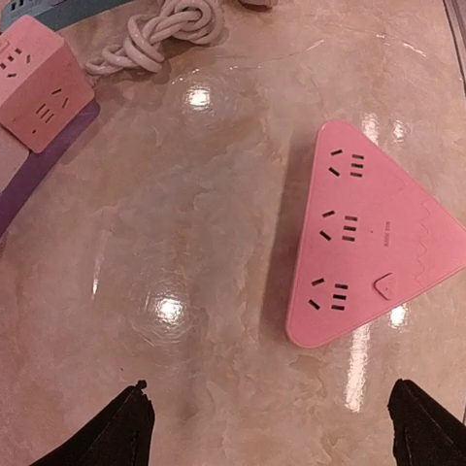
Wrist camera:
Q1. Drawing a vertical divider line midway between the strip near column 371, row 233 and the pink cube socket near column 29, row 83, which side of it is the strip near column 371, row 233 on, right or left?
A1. right

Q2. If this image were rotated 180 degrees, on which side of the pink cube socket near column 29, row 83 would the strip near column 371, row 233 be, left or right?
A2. left

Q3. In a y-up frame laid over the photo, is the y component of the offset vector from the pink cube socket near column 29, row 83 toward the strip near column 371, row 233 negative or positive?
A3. negative

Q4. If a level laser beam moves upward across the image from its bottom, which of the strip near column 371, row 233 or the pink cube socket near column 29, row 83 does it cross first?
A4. the strip

